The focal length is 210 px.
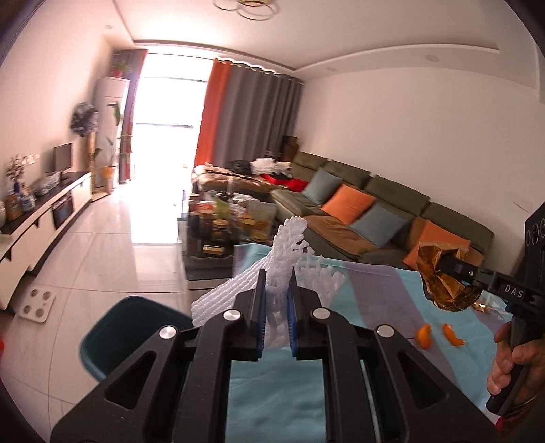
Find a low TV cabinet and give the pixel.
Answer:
[41, 218]

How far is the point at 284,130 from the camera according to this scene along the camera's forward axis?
383.3cm

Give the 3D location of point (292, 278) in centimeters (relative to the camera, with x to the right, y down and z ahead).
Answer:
(0.9, 3.2, 10.9)

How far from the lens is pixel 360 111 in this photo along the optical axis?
7.901 ft

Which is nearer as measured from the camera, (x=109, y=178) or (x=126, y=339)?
(x=126, y=339)

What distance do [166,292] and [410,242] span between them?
74.72 inches

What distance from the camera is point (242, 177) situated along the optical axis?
273.8 cm

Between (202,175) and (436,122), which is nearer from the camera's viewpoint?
(436,122)

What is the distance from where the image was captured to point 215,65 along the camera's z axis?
110.61 inches

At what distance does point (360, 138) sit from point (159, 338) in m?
2.881

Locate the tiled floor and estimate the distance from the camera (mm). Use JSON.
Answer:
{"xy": [102, 245], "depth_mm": 1385}

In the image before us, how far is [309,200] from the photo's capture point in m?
2.389

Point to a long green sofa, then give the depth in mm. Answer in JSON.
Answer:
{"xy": [397, 194], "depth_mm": 1785}

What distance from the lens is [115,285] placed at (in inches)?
42.42

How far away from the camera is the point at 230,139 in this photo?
352.3cm

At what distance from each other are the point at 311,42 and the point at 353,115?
1.201 m

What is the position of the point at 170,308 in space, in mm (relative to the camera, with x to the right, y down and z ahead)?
(-200, 170, 339)

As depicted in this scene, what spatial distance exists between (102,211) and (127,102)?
1857 mm

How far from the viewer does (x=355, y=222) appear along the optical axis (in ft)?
6.114

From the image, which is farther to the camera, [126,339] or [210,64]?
[210,64]
